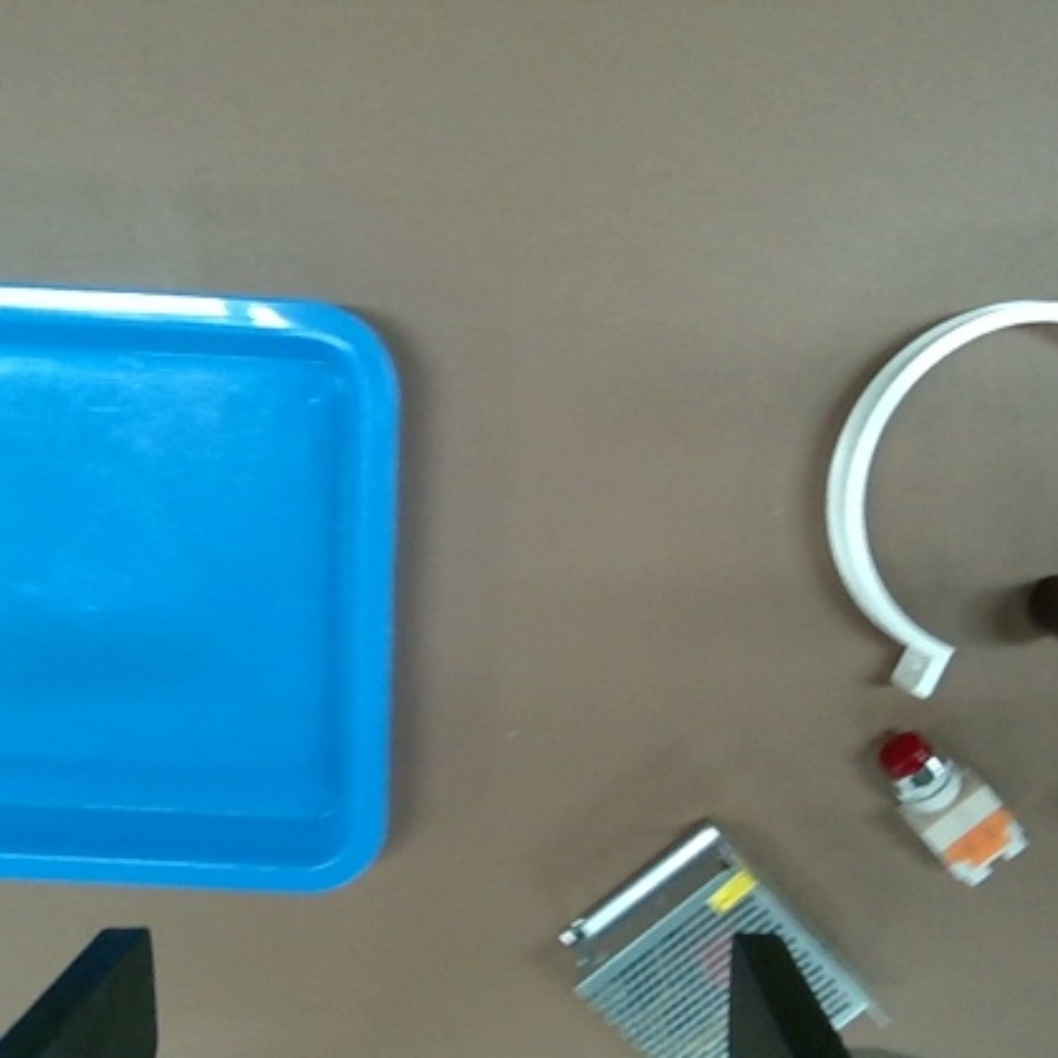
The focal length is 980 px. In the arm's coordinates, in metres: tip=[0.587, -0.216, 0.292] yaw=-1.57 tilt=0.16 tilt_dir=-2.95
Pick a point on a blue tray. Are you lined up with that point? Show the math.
Blue tray: at (44, 554)
Spot straight below the gripper: (460, 596)
Error right in the picture ≈ -0.188 m
Error up in the picture ≈ 0.024 m
Picture right, in the arm's axes = (cos(yaw), sin(yaw)) = (cos(-1.57), sin(-1.57)) = (0.001, -1.000)
Picture up, in the arm's axes = (-sin(yaw), cos(yaw)) = (1.000, 0.001)
Move = error right × picture right + error up × picture up = -0.188 × (0.001, -1.000) + 0.024 × (1.000, 0.001) = (0.024, 0.188) m
Goal = tip + move = (0.587, -0.216) + (0.024, 0.188) = (0.611, -0.028) m
Distance to move = √(0.024² + 0.188²) = 0.190 m
Lined up (within 0.02 m)? 0.190 ≥ 0.02, so no
